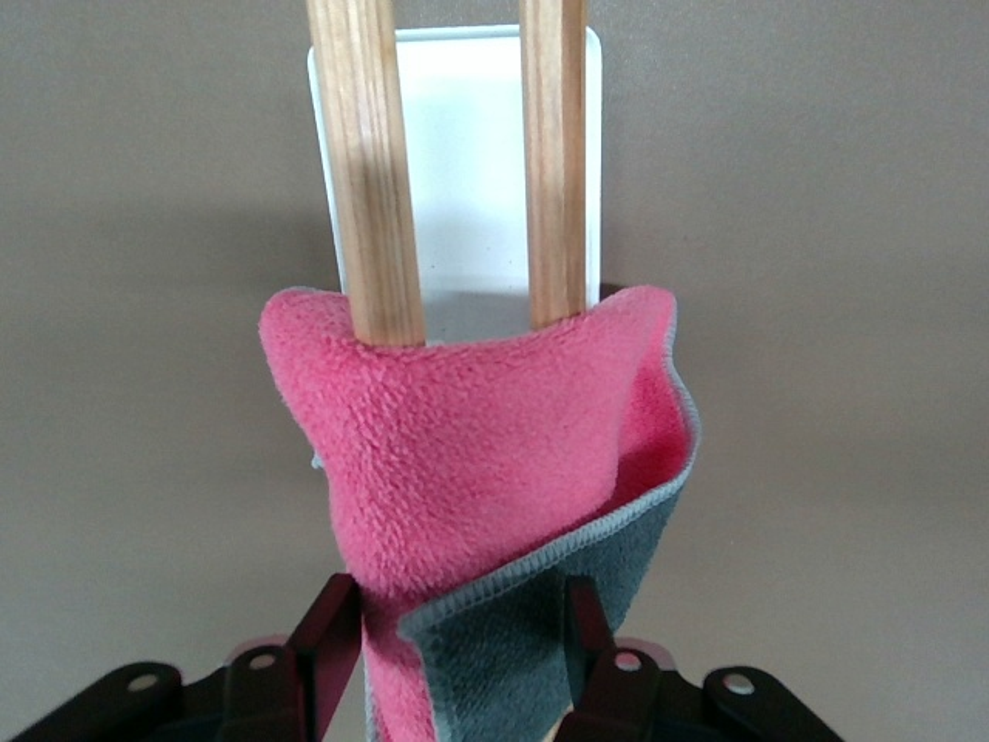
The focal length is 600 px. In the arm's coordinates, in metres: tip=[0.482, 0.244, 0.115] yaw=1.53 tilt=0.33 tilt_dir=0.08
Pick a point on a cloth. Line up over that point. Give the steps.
Cloth: at (496, 467)
Where the gripper would land: (461, 604)
Error right in the picture ≈ 0.010 m
Error up in the picture ≈ 0.051 m
Picture right, in the arm's axes = (cos(yaw), sin(yaw)) = (cos(1.53), sin(1.53)) = (0.041, 0.999)
Picture up, in the arm's axes = (-sin(yaw), cos(yaw)) = (-0.999, 0.041)
Move = error right * picture right + error up * picture up = 0.010 * (0.041, 0.999) + 0.051 * (-0.999, 0.041) = (-0.051, 0.012) m
Target = tip + move = (0.482, 0.244) + (-0.051, 0.012) = (0.431, 0.256) m
Length of the move = sqrt((-0.051)^2 + 0.012^2) = 0.052 m
Already lined up (within 0.02 m)? 0.052 >= 0.02, so no
